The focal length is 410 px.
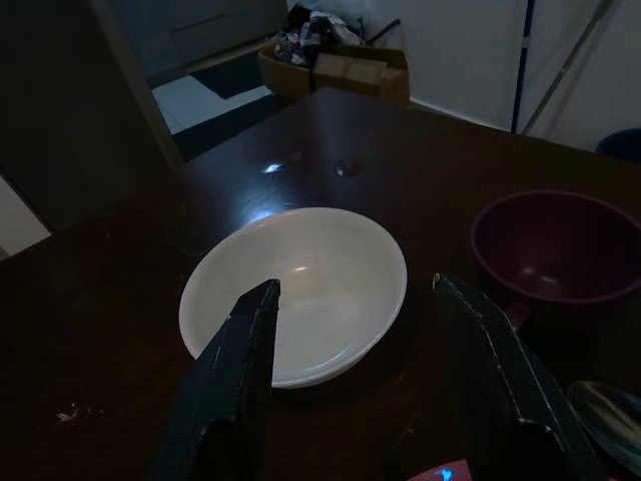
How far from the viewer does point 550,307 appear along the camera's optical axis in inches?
8.47

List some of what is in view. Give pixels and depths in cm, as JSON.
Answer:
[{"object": "white bowl", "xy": [295, 292], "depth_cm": 32.4}]

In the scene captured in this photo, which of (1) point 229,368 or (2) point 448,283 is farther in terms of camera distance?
(2) point 448,283

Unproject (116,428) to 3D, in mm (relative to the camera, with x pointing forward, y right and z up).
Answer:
(275, -140, -125)

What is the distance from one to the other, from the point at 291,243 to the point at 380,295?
8.7cm

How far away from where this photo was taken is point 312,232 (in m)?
0.327

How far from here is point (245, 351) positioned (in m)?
0.077

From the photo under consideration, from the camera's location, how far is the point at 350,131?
52.4cm

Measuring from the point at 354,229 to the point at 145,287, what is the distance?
0.658ft

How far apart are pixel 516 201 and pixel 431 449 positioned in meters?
0.167

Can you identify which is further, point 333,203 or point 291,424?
point 333,203

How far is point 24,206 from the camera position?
1153 millimetres

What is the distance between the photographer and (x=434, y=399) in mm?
249

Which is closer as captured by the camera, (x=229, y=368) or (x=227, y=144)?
(x=229, y=368)

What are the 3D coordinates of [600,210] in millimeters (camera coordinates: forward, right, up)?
(260, 173, 19)

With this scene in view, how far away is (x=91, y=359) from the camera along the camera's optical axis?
32.2 centimetres

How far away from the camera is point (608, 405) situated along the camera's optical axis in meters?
0.222

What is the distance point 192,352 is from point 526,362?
0.210m
